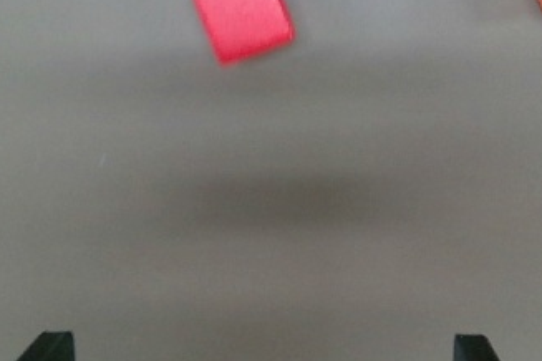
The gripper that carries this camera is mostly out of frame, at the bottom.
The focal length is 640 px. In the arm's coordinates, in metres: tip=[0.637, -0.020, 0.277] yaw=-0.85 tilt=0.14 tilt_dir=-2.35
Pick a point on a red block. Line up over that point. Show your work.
Red block: at (241, 4)
Spot straight below the gripper: (287, 103)
Gap right in the picture ≈ -0.025 m
Gap up in the picture ≈ 0.073 m
Picture right, in the arm's axes = (cos(yaw), sin(yaw)) = (cos(-0.85), sin(-0.85)) = (0.660, -0.751)
Picture up, in the arm's axes = (-sin(yaw), cos(yaw)) = (0.751, 0.660)
Move = gap right * picture right + gap up * picture up = -0.025 * (0.660, -0.751) + 0.073 * (0.751, 0.660) = (0.038, 0.067) m
Target = tip + move = (0.637, -0.020) + (0.038, 0.067) = (0.675, 0.047) m
Distance to move = sqrt(0.038^2 + 0.067^2) = 0.077 m
Lined up before moving (within 0.02 m)? 0.077 >= 0.02, so no
